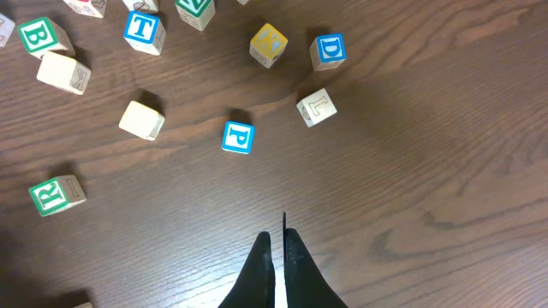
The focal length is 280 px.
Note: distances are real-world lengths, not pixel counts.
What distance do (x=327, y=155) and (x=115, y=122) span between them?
24.6 cm

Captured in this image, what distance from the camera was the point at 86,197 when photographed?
0.30 m

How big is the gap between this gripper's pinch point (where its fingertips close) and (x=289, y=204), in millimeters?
236

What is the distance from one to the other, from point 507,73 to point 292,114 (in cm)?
30.6

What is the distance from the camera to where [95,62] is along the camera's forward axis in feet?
1.01

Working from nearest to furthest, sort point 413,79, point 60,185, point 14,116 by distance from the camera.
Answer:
point 60,185, point 14,116, point 413,79

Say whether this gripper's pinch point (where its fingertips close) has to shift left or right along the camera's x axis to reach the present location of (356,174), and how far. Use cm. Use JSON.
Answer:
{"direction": "right", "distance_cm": 10.4}

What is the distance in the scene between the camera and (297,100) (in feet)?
1.10

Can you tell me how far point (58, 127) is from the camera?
299 mm

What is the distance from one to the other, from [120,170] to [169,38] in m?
0.16

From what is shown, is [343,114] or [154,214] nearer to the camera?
[154,214]

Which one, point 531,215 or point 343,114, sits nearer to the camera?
point 343,114

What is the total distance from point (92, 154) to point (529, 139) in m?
0.55

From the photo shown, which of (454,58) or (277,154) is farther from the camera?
(454,58)

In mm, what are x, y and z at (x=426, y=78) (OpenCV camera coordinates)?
(203, -97, 360)

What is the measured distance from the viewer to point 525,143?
14.68 inches

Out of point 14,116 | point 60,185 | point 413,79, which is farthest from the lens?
point 413,79

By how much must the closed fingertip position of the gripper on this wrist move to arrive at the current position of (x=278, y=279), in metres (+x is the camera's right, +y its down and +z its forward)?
(0.009, 0.113, 0.229)

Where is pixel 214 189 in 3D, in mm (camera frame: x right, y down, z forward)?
(-65, 42, 318)

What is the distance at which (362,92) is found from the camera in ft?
1.14

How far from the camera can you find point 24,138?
294mm

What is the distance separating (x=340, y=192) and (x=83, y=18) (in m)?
0.36

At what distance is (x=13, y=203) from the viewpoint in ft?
0.95

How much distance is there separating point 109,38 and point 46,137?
0.13 meters

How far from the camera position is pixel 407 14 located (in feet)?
1.19

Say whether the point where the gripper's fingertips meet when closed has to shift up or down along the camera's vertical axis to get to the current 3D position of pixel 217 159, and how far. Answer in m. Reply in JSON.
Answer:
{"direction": "up", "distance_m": 0.027}

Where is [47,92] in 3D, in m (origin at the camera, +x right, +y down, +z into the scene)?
(-0.244, -0.065, 0.300)
